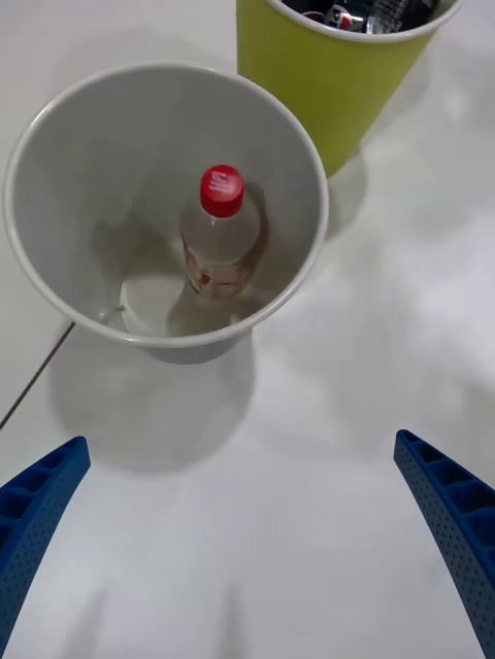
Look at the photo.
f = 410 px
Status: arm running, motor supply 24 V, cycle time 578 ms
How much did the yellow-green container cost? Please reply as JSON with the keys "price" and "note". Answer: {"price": null, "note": "The photo doesn't show what the container cost, so I can't tell."}
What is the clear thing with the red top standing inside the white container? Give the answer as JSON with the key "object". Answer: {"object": "bottle"}
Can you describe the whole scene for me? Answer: Two open containers, one white and one yellow-green, stand on a pale, slightly shiny surface. The white one holds a small clear bottle with a red cap, and the green one has some dark, glossy items in it. Two blue gripper fingers reach in from the lower left and right edges.
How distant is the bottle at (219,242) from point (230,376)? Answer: About 7.6 inches.
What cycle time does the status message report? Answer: 578 ms
